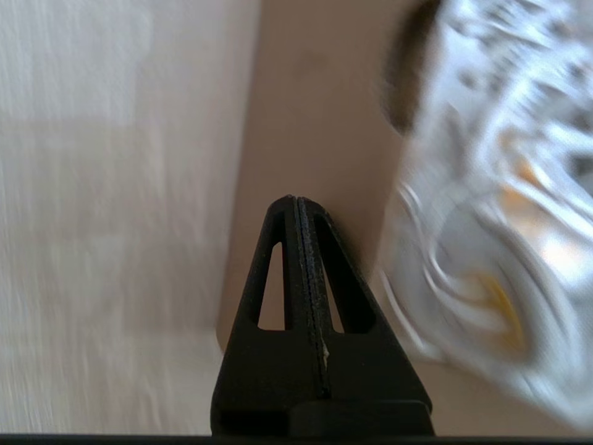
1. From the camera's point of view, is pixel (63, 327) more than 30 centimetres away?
nope
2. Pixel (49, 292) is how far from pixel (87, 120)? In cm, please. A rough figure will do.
Roughly 9 centimetres in a straight line.
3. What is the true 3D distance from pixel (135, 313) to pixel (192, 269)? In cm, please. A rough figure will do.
About 4 centimetres.
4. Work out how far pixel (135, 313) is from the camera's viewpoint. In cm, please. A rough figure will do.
23 centimetres from the camera.
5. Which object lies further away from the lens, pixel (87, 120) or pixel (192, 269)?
It would be pixel (192, 269).
